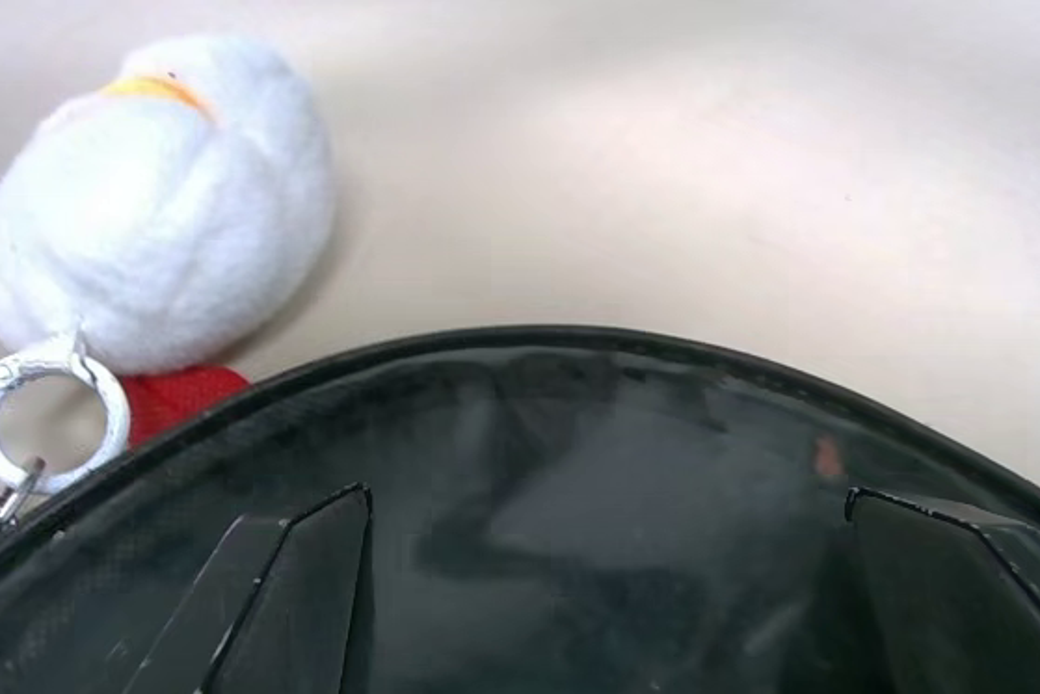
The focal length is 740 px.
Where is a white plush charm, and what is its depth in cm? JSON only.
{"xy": [160, 216], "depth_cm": 11.8}
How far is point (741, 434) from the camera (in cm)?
12.1
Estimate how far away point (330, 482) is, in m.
0.11
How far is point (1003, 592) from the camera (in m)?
0.07
